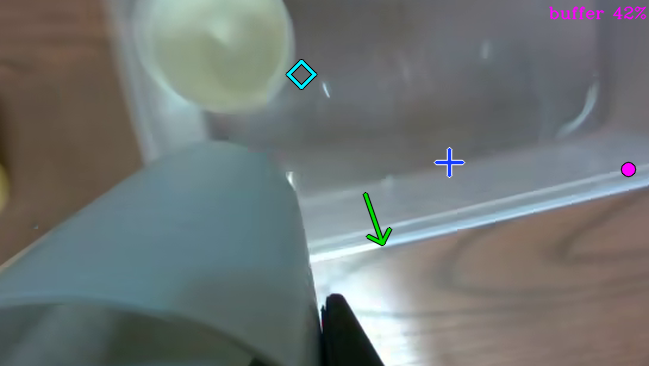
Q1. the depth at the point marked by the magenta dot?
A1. 30.2 cm

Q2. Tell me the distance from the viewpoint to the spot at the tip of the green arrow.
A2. 30.1 cm

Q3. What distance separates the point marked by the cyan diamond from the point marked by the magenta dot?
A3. 25.8 cm

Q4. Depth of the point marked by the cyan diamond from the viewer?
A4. 27.5 cm

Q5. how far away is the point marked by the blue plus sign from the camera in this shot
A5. 29.3 cm

